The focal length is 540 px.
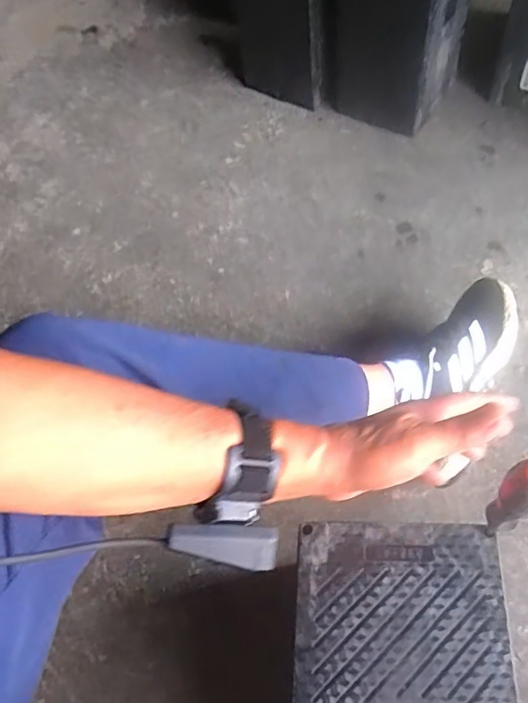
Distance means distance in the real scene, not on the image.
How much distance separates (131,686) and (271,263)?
602 mm

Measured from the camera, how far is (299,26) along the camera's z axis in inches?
37.90

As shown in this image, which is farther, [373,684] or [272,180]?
[272,180]

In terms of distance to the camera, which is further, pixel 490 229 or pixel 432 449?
pixel 490 229

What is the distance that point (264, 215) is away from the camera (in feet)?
3.040

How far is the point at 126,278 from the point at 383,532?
1.928 feet

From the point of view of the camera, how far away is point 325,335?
0.768 meters

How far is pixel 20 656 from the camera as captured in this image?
41.6 cm

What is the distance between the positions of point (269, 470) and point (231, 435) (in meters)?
0.032

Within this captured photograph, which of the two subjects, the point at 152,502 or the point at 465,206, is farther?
the point at 465,206

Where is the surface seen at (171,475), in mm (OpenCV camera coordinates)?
(-52, 74, 316)

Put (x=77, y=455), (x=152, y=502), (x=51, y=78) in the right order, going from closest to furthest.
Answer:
(x=77, y=455), (x=152, y=502), (x=51, y=78)

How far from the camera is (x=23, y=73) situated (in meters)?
1.226

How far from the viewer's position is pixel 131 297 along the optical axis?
2.841 ft

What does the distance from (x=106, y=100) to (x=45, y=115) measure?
114 millimetres

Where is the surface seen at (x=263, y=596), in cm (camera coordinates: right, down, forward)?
(0.1, 27.7, 58.7)

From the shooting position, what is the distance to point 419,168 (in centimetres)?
91.3

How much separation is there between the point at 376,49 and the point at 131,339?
0.727 metres

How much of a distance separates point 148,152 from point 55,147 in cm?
16.8

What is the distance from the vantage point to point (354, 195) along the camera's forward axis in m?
0.909

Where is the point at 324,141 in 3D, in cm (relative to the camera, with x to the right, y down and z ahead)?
(11.1, -36.0, 99.1)

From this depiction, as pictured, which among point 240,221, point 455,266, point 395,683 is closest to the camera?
point 395,683

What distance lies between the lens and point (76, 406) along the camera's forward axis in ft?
0.994
